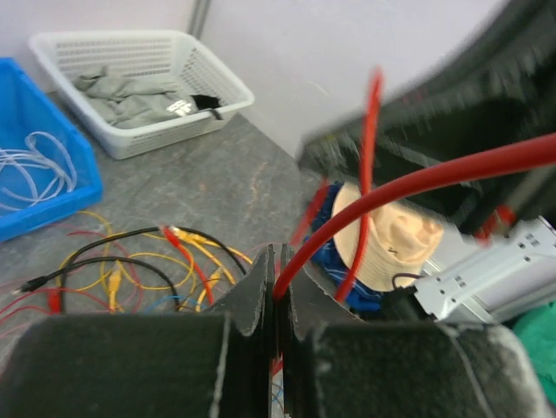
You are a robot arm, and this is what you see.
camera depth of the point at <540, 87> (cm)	13
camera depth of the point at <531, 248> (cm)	43
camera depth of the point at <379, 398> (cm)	3
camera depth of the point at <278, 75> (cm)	83
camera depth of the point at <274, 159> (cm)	83
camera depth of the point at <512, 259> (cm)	45
